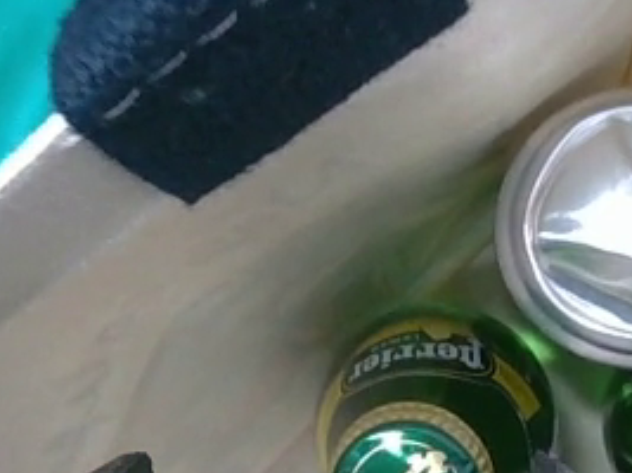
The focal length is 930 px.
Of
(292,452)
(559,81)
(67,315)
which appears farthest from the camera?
(292,452)

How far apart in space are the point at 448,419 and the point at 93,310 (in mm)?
60

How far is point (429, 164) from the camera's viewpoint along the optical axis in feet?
0.615

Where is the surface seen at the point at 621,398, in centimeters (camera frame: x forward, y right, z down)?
(25.9, 8.8, 4.6)

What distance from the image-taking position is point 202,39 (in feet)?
0.274

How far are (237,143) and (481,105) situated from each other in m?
0.079

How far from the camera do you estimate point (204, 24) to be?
0.272 feet

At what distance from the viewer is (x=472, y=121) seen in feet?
0.573

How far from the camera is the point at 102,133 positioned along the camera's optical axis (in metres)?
0.086

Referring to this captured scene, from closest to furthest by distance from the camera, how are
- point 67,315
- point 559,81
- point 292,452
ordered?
point 67,315, point 559,81, point 292,452

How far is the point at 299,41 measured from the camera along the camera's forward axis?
92 mm

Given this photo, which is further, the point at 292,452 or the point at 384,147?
the point at 292,452

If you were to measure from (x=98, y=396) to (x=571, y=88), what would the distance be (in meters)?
0.113

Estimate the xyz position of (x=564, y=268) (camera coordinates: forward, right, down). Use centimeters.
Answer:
(18.4, 4.9, 0.6)

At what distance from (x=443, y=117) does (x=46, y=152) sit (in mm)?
83

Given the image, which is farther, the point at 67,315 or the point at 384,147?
the point at 384,147

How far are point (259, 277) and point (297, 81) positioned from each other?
0.095 meters

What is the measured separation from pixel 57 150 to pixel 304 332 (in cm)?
16.8

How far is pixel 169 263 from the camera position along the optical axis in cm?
14.2

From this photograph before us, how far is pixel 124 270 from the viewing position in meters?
0.128

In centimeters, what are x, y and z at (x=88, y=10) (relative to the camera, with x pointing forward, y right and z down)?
(8.5, -1.9, -1.9)

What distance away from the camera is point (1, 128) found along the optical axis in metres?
0.309
